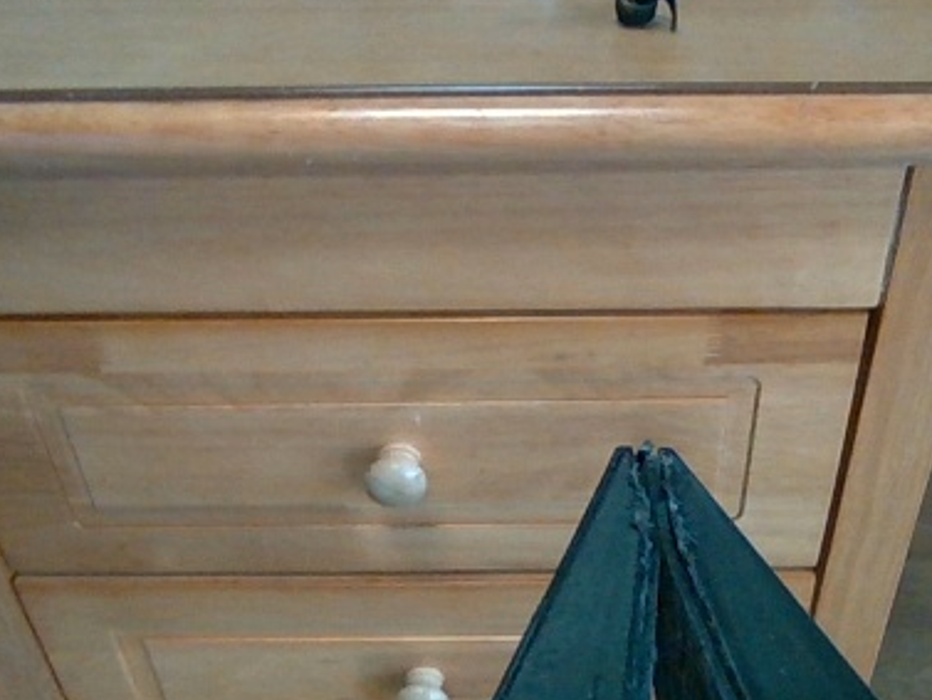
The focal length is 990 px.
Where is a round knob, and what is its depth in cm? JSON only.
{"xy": [399, 481], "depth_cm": 39.2}
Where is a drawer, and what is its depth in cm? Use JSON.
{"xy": [169, 443], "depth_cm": 40.6}
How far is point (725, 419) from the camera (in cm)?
40.0
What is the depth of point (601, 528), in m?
0.084
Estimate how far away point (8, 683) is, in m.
0.496
